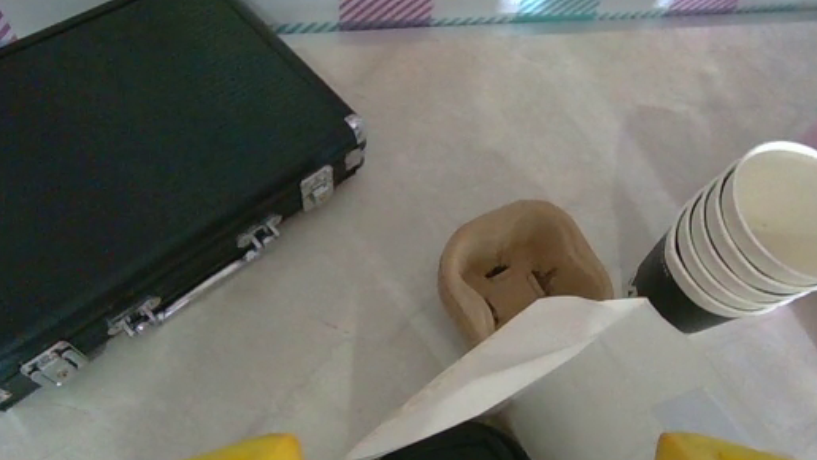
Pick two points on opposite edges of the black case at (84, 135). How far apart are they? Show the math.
Physical size ≈ 21.5 cm
Edges: (24, 38), (189, 301)
Apparent size = √((189 − 24)² + (301 − 38)²) = 310 px
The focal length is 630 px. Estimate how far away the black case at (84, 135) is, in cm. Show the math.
Distance = focal length × physical size / apparent size = 630 × 21.5 / 310 = 43.7 cm
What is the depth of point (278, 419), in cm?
41.4
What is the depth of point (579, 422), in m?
0.31
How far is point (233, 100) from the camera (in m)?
0.44
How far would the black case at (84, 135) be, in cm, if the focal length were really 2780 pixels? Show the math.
Distance = focal length × physical size / apparent size = 2780 × 21.5 / 310 = 192.8 cm
